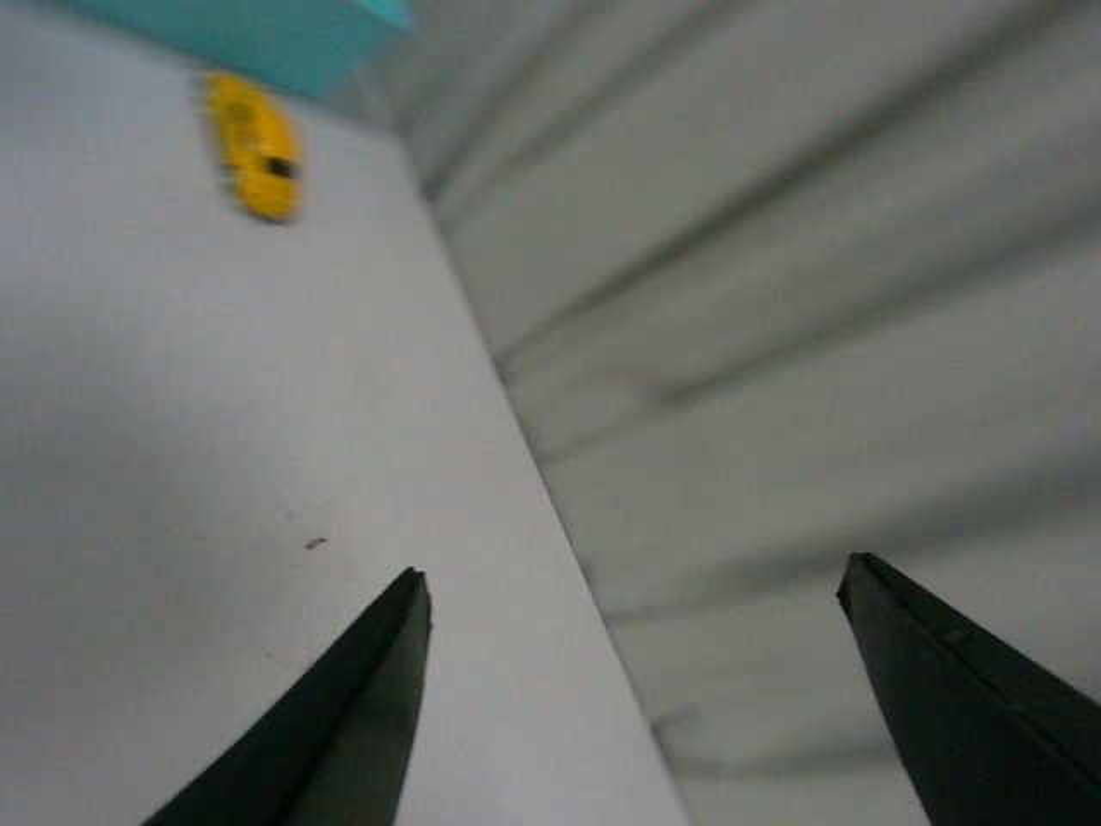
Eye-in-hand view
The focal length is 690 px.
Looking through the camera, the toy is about 396 mm away.
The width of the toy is 46 mm.
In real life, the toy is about 89 mm long.
